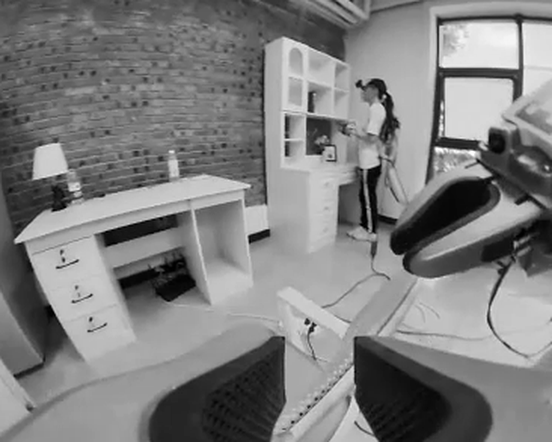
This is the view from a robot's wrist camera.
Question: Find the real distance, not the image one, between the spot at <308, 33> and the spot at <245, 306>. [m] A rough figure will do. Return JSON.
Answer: {"estimate_m": 2.8}

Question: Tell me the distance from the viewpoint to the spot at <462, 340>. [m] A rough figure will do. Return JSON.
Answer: {"estimate_m": 0.9}

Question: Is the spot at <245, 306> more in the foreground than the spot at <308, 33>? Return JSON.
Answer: {"estimate": true}

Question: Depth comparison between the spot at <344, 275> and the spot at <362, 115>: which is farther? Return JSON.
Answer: {"estimate": "spot at <362, 115>"}

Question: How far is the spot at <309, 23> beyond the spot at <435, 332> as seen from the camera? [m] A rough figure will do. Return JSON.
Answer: {"estimate_m": 1.1}

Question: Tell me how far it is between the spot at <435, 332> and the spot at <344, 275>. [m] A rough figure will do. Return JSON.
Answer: {"estimate_m": 0.8}

